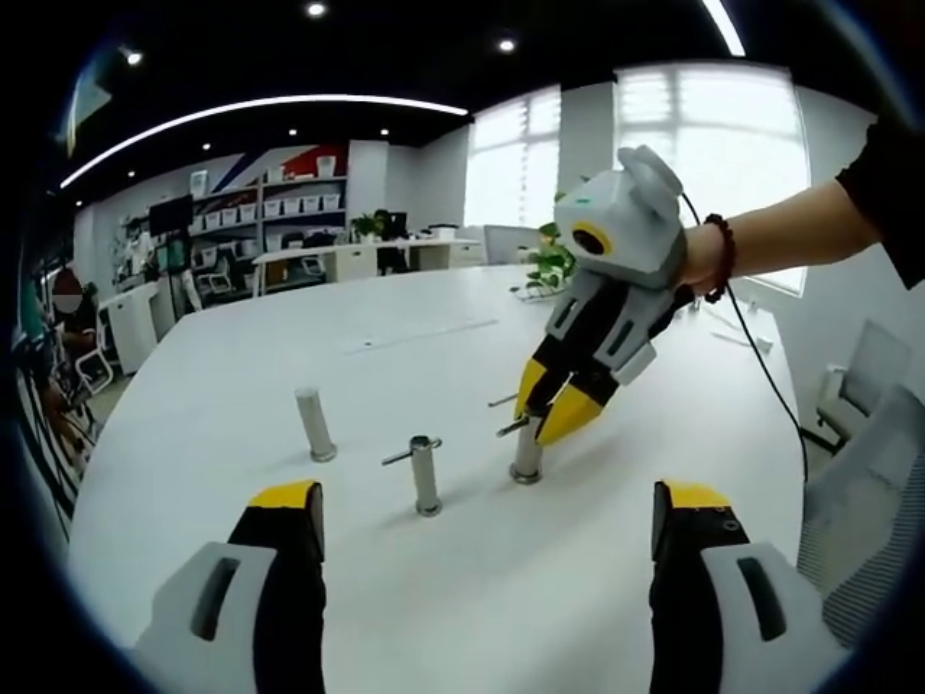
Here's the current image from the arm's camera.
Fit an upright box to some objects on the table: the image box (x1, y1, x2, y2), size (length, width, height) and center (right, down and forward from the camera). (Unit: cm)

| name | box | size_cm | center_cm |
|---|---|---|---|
| silver metal cylinder | [409, 437, 442, 518] | [1.5, 0.9, 6.3] | [-2.4, 8.6, 18.0] |
| silver metal cylinder | [510, 415, 543, 484] | [2.4, 0.8, 5.7] | [4.8, 7.9, 20.9] |

